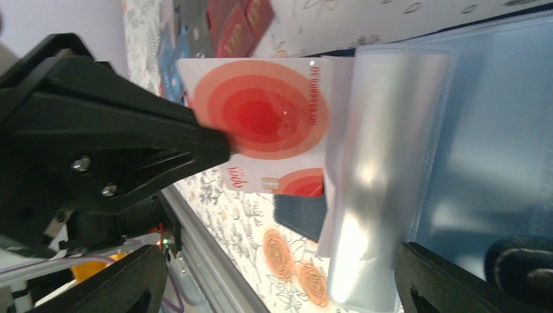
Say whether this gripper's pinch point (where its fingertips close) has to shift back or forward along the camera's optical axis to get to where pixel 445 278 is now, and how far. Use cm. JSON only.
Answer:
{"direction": "back", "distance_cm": 2.6}

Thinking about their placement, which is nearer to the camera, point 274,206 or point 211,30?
point 274,206

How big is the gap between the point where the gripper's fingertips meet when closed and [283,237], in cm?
10.9

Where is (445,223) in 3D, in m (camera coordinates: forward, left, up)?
(0.107, -0.064, -0.025)

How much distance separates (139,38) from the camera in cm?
50.0

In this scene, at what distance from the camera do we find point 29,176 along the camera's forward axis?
0.394 feet

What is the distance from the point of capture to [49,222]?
13.2cm

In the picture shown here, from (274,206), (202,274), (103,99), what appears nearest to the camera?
(103,99)

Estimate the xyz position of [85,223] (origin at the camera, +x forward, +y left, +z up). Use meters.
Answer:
(0.403, 0.280, -0.094)

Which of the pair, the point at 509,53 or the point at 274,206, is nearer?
the point at 509,53

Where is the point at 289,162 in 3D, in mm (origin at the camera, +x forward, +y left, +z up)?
(134, -5, -2)

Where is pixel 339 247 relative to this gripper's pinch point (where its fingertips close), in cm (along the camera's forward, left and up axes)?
(1.1, -2.1, 0.0)

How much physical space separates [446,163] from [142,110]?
0.124 metres

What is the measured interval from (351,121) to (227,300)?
0.276m

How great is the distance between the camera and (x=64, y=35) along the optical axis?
14.4 centimetres

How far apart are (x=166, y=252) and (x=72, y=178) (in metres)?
0.402

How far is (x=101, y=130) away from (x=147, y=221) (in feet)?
1.332

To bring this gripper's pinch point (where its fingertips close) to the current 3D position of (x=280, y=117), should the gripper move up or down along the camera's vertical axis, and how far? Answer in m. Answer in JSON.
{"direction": "up", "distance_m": 0.050}

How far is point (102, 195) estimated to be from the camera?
13.5 centimetres

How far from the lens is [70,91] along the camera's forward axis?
116mm

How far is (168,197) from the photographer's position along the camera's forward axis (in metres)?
0.459

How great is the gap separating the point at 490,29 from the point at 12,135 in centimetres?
16.7

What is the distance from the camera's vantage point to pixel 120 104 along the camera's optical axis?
4.65 inches

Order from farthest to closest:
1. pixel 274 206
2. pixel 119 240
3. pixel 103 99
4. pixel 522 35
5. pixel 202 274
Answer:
pixel 119 240 → pixel 202 274 → pixel 274 206 → pixel 103 99 → pixel 522 35

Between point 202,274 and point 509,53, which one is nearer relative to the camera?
point 509,53

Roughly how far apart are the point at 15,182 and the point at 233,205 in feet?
0.549

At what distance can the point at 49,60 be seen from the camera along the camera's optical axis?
0.405 ft
